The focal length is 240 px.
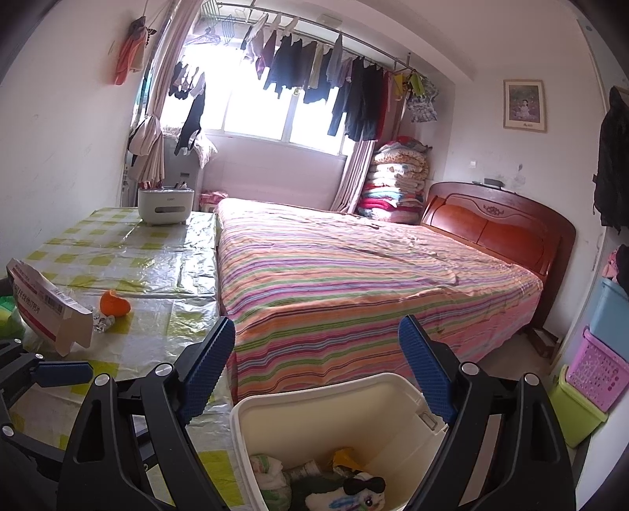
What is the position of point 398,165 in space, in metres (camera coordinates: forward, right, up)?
(2.498, 0.926, 1.048)

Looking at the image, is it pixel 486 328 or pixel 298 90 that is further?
pixel 298 90

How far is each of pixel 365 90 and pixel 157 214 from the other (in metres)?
2.50

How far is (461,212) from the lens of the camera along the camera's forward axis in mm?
2048

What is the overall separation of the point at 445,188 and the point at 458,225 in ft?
1.69

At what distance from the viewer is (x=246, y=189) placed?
8.780ft

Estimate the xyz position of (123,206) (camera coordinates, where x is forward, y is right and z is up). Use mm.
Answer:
(1365, -1455, 389)

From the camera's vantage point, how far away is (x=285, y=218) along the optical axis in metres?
1.17

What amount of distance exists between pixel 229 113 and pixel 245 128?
275 mm

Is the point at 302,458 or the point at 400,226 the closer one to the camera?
the point at 302,458

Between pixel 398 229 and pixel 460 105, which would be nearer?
pixel 398 229

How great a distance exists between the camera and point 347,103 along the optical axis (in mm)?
2226

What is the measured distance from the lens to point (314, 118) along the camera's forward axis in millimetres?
2687

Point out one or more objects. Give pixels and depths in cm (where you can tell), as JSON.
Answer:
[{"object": "bin", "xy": [315, 405], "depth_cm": 23.0}, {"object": "bed", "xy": [354, 275], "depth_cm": 59.6}, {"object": "black-and-white plush toy", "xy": [354, 491]}, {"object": "rail", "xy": [372, 48]}, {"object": "white caddy", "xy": [165, 204], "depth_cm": 67.9}, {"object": "wooden headboard", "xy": [499, 228], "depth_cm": 165.3}]

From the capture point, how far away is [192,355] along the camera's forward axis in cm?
8.0

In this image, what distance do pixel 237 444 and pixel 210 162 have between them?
2.78 meters

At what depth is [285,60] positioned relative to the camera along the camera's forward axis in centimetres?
180.2

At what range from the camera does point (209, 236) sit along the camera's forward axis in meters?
0.70
